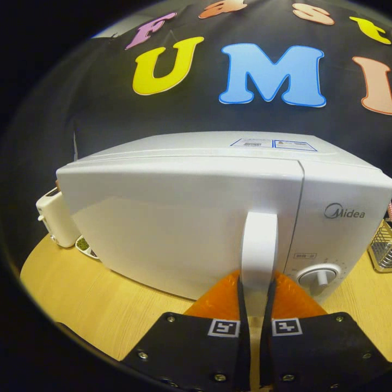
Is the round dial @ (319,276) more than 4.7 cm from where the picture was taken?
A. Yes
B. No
A
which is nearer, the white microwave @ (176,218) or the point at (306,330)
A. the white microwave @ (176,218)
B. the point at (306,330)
B
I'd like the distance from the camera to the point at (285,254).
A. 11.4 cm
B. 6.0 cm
A
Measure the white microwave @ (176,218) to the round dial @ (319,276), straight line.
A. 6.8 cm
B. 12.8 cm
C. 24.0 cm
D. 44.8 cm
B
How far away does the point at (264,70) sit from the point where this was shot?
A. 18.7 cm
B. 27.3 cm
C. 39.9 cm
C
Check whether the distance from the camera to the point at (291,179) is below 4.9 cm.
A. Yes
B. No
B
